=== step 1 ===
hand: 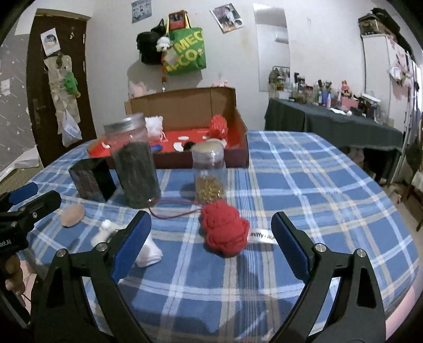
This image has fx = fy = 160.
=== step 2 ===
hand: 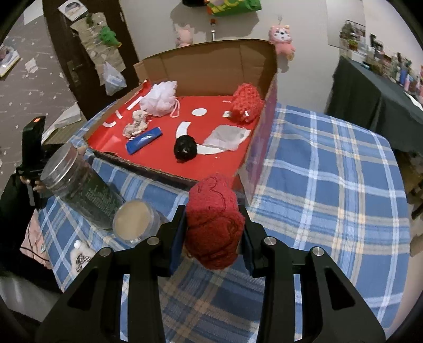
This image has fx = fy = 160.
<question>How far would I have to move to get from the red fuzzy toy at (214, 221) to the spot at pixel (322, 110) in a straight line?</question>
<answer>Estimated: 54.4 in.</answer>
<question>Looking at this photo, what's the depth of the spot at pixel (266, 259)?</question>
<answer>About 2.7 in from the camera.</answer>
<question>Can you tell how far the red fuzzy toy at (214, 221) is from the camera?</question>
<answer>The depth is 3.5 in.</answer>
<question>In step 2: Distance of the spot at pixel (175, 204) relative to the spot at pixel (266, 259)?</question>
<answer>Straight line: 5.9 in.</answer>
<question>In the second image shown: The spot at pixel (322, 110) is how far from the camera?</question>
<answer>The camera is 40.2 in from the spot at pixel (322, 110).</answer>
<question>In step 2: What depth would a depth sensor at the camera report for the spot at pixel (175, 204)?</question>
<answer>It's 7.9 in away.</answer>
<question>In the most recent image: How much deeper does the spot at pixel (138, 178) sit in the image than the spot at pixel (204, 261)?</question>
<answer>Around 5.8 in, I think.</answer>
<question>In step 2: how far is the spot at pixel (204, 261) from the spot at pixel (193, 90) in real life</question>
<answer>approx 15.7 in</answer>
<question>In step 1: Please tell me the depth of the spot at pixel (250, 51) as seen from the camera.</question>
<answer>Its depth is about 42.8 in.</answer>
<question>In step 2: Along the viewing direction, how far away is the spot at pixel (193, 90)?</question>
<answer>The depth is 15.4 in.</answer>
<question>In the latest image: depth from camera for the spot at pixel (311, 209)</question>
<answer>6.3 in, roughly.</answer>
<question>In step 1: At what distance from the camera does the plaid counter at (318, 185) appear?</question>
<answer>I'd estimate 9.1 in.</answer>
